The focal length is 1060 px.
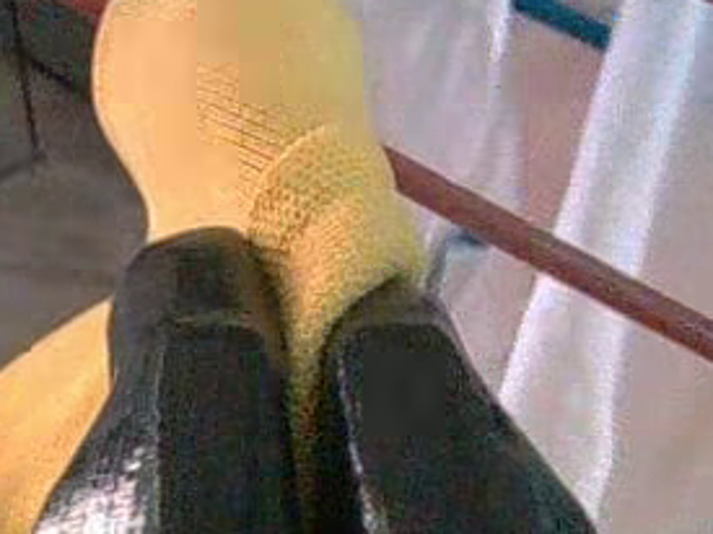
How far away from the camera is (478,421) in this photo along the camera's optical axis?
0.068m

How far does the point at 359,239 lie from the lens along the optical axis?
0.286 feet

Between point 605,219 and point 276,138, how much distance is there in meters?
0.253

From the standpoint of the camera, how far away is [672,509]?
1.280 ft

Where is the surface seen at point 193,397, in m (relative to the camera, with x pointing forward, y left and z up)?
(0.067, 0.010, -0.008)

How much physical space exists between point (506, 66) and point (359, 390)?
0.296 metres

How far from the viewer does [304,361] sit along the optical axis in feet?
0.261

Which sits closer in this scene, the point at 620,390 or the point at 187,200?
the point at 187,200

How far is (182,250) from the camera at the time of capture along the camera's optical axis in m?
0.087

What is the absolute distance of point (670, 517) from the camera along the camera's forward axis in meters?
0.392

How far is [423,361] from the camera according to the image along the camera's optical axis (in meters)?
0.071

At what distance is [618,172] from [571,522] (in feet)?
0.895

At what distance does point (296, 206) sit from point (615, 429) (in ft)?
1.000

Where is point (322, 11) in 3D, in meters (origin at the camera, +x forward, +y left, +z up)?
(0.114, 0.004, 0.028)

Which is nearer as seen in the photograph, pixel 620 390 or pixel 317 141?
pixel 317 141

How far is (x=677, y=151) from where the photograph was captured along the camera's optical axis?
319 millimetres

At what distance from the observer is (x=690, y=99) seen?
0.311 m

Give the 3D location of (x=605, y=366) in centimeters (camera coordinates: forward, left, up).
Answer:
(36.5, -8.1, -3.3)
